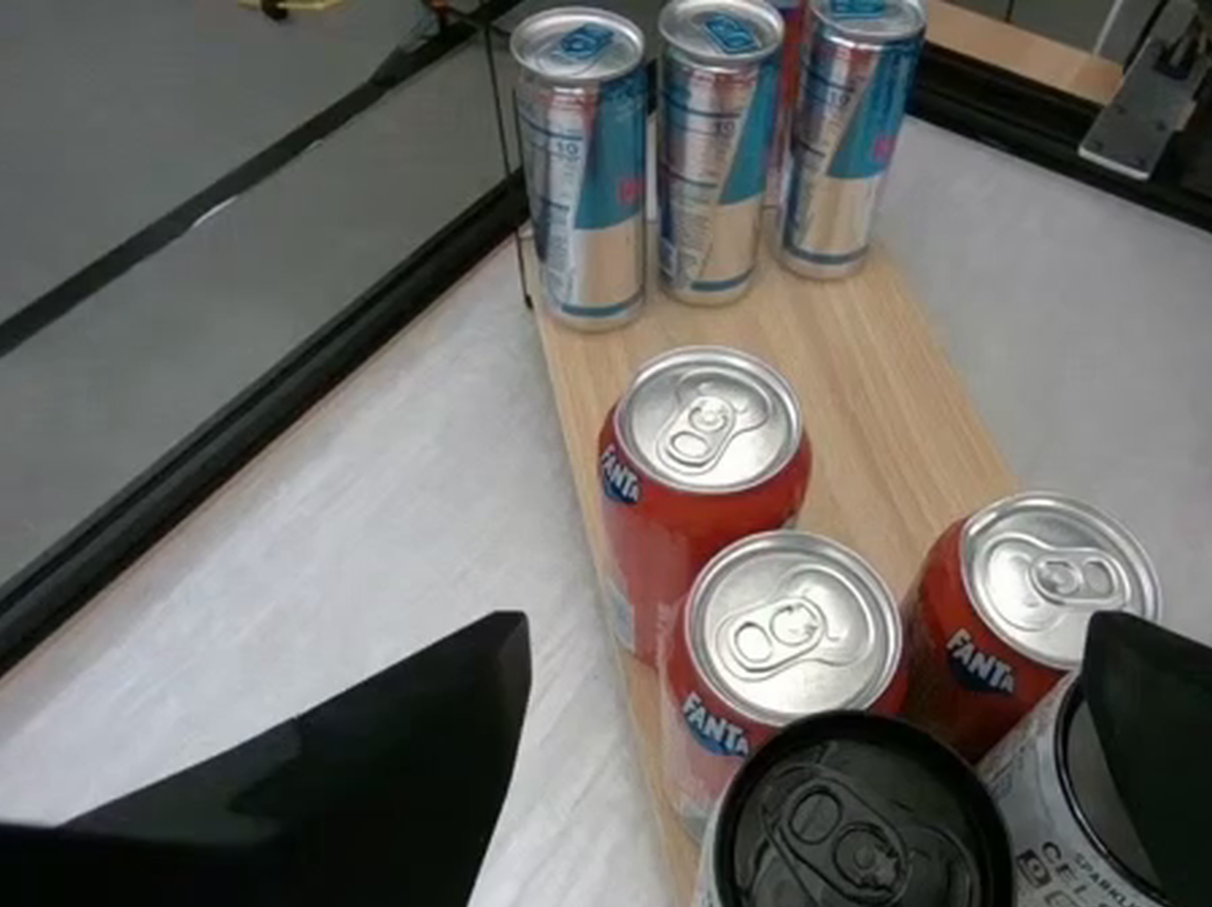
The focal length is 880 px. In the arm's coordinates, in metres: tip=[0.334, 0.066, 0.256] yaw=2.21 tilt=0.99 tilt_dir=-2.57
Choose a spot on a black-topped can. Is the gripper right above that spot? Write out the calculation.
Black-topped can: at (862, 851)
Where the gripper would land: (745, 801)
Error right in the picture ≈ 0.020 m
Error up in the picture ≈ -0.008 m
Picture right, in the arm's axes = (cos(yaw), sin(yaw)) = (cos(2.21), sin(2.21)) = (-0.597, 0.803)
Picture up, in the arm's axes = (-sin(yaw), cos(yaw)) = (-0.803, -0.597)
Move = error right * picture right + error up * picture up = 0.020 * (-0.597, 0.803) + (-0.008) * (-0.803, -0.597) = (-0.006, 0.021) m
New position = tip + move = (0.334, 0.066) + (-0.006, 0.021) = (0.328, 0.087) m
Distance to move = sqrt((-0.006)^2 + 0.021^2) = 0.022 m
Lined up (within 0.02 m)? 0.022 >= 0.02, so no
